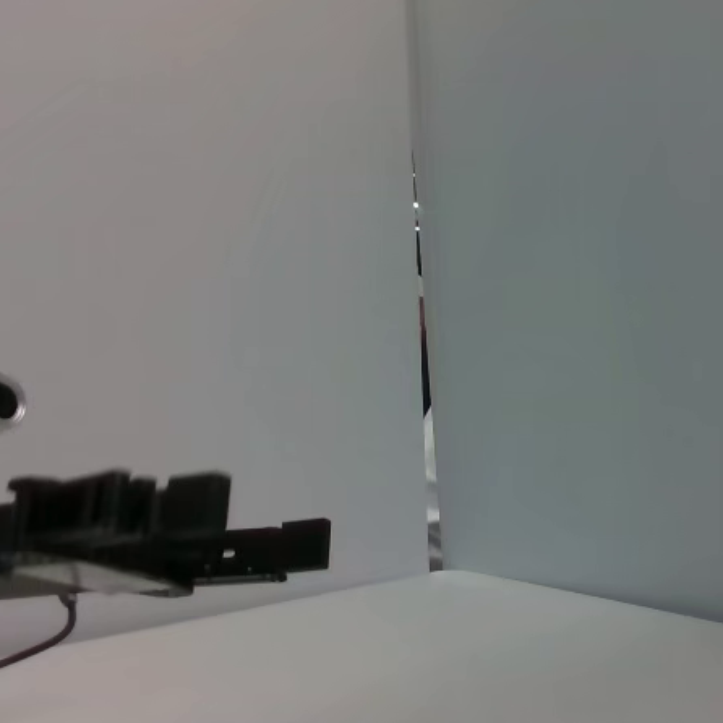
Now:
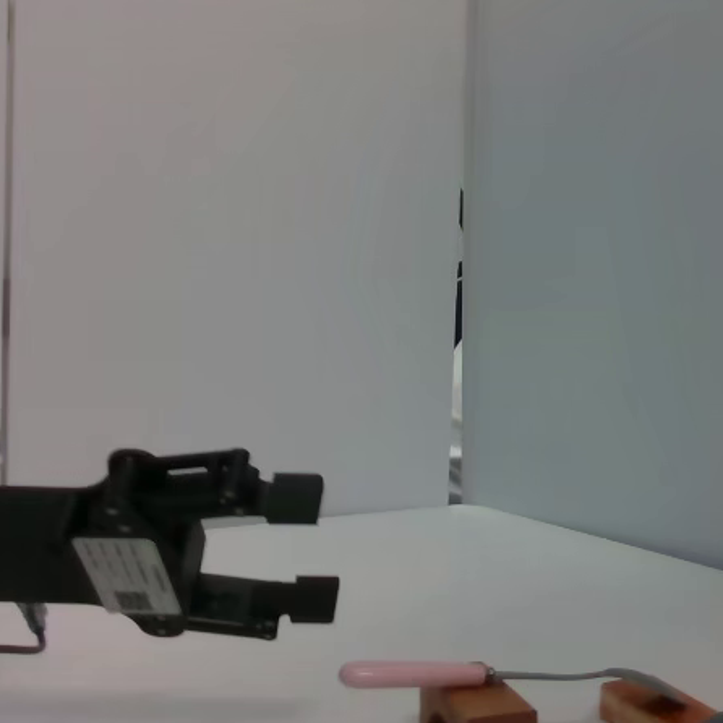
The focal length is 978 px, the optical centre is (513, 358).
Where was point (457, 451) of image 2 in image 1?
[435, 514]
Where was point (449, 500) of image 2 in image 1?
[430, 566]
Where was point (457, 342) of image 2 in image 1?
[427, 408]
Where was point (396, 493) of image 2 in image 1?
[374, 563]
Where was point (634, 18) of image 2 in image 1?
[573, 70]
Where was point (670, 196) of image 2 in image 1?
[624, 243]
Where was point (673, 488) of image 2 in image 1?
[653, 536]
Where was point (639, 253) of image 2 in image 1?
[598, 301]
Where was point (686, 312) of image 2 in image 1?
[650, 356]
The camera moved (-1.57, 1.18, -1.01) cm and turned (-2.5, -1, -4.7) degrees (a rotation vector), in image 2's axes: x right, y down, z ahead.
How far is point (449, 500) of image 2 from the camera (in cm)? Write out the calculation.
Match in image 1: (430, 566)
Lens distortion: small
With the camera's turn undone = (430, 566) rotated by (2.5, 1, 4.7) degrees = (433, 515)
Disparity in x = 433 - 449 = -16 px
Pixels from centre = 433 - 513 = -80 px
Depth = (focal length * move right - pixels from centre * move ahead) / disparity = (978 * (-1.57) - (-80) * (-1.01)) / (-16) = (-1535.46 - 80.8) / (-16) = -1616.26 / (-16) = 101.0 cm
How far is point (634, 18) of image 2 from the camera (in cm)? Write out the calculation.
Match in image 1: (573, 70)
Lens distortion: small
With the camera's turn undone = (573, 70) rotated by (2.5, 1, 4.7) degrees = (617, 29)
Disparity in x = 617 - 634 = -17 px
Pixels from centre = 617 - 513 = 104 px
Depth = (focal length * move right - pixels from centre * move ahead) / disparity = (978 * (-1.57) - 104 * (-1.01)) / (-17) = (-1535.46 - (-105.04)) / (-17) = -1430.42 / (-17) = 84.1 cm
